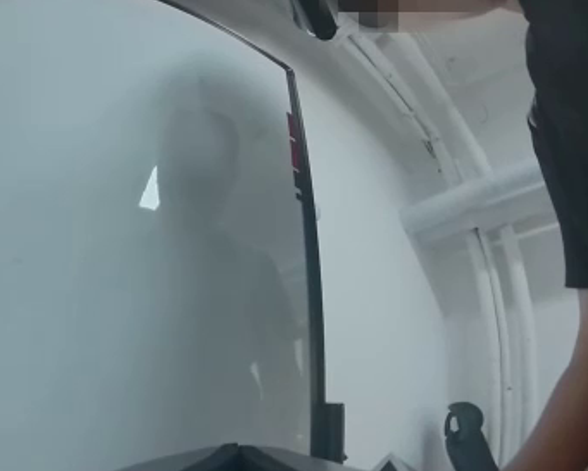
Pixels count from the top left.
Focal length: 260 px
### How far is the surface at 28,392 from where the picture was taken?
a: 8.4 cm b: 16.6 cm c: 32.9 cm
a

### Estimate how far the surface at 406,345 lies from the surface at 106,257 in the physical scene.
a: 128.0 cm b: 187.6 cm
a

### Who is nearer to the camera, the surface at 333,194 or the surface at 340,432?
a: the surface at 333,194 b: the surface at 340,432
b

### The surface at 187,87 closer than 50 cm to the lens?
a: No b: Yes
b

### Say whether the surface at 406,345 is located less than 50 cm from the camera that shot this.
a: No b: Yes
a

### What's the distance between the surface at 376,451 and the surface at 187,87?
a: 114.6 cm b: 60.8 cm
a

